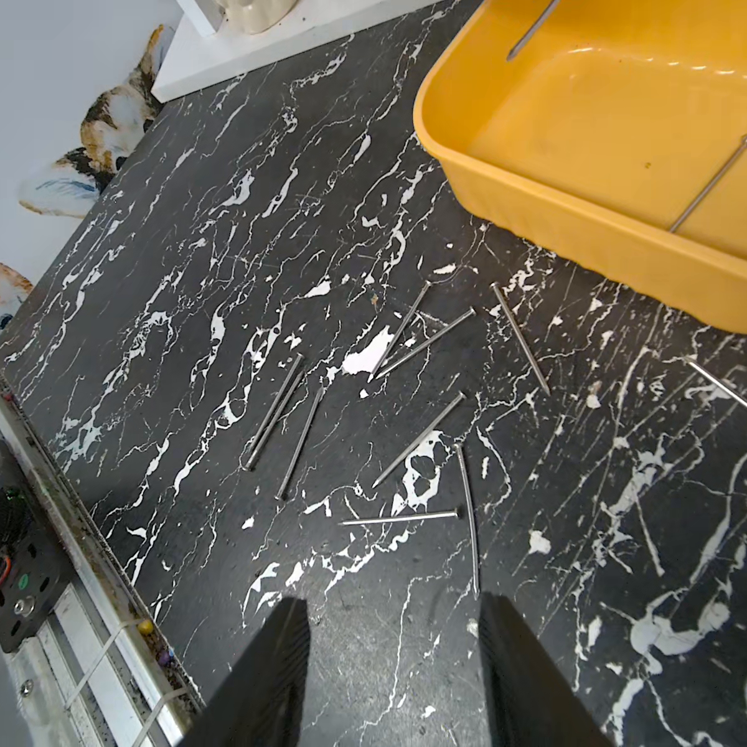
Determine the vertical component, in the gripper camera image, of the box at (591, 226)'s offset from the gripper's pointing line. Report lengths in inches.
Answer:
Up 2.3 inches
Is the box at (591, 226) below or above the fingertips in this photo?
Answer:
Above
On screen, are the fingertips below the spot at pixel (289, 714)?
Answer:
No
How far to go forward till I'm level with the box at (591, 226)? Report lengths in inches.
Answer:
About 5.6 inches
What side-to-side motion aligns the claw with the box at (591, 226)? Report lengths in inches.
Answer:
Right 3.6 inches
